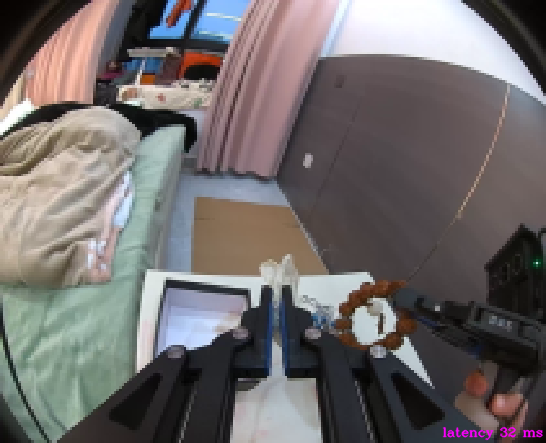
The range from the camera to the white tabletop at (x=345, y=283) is 0.40 m.
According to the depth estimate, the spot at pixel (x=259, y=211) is 1.37 m from the camera.
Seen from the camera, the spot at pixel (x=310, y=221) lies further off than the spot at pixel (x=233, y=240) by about 0.22 m.
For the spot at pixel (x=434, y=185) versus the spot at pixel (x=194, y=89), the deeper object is the spot at pixel (x=194, y=89).
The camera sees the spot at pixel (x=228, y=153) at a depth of 1.48 m.
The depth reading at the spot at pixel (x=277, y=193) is 1.66 m.
